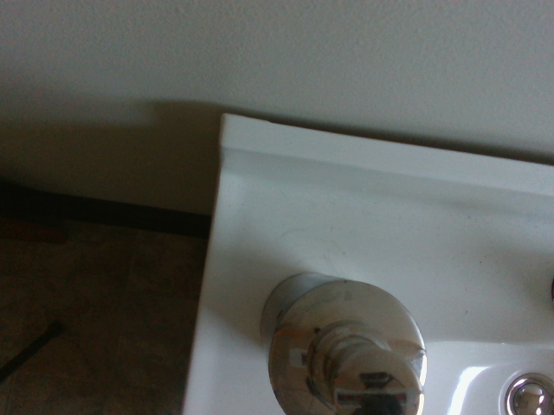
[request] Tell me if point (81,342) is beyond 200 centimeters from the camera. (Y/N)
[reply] N.
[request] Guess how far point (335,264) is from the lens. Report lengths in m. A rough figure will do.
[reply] Depth: 0.36 meters.
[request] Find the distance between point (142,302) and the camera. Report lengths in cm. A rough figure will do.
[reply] Its depth is about 121 centimeters.
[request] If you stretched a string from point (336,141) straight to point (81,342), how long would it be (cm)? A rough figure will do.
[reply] It's about 106 centimeters.
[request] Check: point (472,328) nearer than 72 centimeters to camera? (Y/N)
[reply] Y.
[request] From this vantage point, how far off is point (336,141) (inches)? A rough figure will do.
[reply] 12 inches from the camera.
